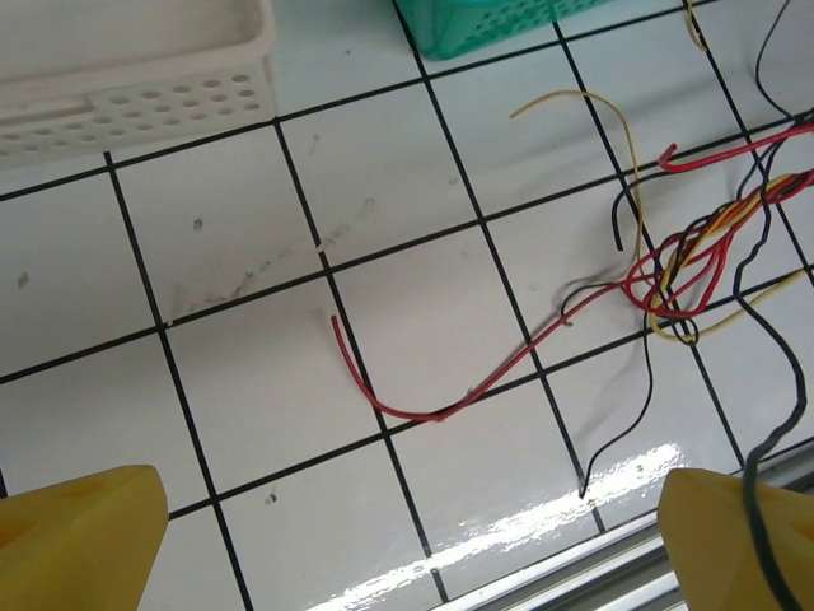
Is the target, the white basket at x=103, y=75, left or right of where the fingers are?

Looks like left.

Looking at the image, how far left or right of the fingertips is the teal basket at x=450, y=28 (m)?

Around 0.022 m right.

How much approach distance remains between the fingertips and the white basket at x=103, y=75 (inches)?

About 6.7 in.

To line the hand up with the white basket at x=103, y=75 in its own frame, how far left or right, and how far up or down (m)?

You'd move 0.134 m left and 0.067 m up.

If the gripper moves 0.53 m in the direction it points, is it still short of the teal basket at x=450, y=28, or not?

no

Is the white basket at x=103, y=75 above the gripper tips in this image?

Yes.

